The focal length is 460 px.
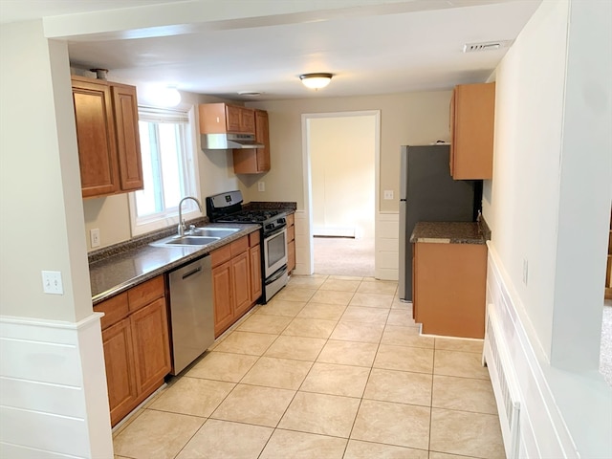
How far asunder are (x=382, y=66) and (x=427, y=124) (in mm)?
2035

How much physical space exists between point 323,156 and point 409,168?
13.1 ft

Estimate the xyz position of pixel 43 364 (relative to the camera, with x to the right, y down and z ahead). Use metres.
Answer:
(-1.30, 0.67, 2.26)

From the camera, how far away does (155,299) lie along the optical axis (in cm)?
308

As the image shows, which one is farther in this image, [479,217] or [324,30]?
[479,217]

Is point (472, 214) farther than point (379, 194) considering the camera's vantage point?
No

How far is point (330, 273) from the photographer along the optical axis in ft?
20.2

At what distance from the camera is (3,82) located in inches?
80.7

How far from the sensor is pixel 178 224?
438 cm

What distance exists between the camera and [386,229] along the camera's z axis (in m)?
5.61

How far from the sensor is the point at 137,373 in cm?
291

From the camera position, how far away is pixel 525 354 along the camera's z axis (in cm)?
196

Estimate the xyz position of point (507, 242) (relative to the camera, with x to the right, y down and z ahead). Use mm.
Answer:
(1226, 79, 2779)

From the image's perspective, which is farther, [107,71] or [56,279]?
[107,71]

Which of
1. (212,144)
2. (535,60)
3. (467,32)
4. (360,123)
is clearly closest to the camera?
(535,60)

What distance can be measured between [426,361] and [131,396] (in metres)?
2.14

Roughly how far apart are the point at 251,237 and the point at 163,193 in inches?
37.8

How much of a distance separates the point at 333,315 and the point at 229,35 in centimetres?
297

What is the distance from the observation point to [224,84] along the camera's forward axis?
425cm

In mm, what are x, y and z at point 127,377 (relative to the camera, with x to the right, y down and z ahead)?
(-1101, 912, 2818)

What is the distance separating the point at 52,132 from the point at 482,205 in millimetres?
3778

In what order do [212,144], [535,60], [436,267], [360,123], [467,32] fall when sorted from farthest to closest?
[360,123], [212,144], [436,267], [467,32], [535,60]

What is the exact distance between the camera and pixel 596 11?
1.40 meters
